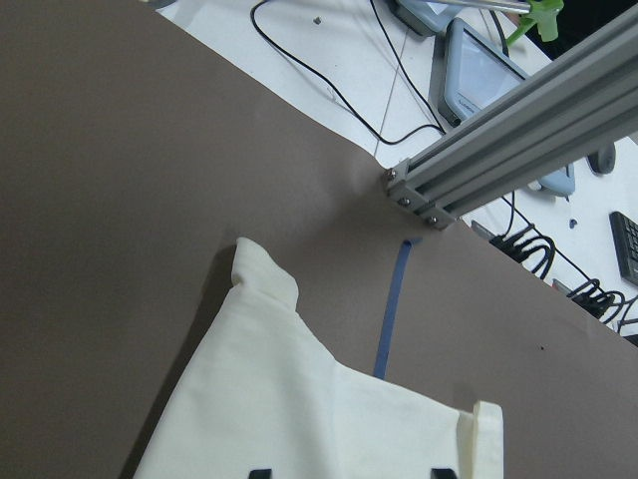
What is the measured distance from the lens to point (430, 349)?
14.45 inches

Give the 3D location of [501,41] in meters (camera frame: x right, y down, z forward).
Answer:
(0.347, -0.382, 0.881)

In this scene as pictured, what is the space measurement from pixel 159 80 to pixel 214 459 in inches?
9.55

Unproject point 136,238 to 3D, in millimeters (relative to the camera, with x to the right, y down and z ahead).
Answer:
(-107, -2, 270)

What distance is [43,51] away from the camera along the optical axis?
278 millimetres

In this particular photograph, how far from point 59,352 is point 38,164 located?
0.104 m

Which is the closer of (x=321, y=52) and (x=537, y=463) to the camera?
(x=537, y=463)

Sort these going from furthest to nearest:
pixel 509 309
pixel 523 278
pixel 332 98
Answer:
pixel 332 98, pixel 523 278, pixel 509 309

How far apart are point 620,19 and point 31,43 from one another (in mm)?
340

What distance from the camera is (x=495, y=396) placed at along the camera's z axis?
39.0 cm

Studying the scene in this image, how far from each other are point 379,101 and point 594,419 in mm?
443

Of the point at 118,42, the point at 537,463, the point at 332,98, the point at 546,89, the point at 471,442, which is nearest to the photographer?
the point at 546,89

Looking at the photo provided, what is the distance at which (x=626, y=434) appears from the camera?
0.482 metres

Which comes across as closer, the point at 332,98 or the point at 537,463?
the point at 537,463

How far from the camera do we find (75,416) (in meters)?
0.223

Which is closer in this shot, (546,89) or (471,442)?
(546,89)

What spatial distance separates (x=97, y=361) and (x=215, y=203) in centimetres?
12.1

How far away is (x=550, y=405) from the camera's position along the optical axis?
42.7 centimetres

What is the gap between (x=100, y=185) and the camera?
0.269 m

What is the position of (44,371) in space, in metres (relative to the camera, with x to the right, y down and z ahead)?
(-0.132, 0.062, 0.222)

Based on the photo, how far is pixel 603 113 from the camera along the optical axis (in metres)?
0.281

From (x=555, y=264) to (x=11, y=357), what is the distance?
70.1cm

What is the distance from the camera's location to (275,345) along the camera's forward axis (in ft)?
0.924
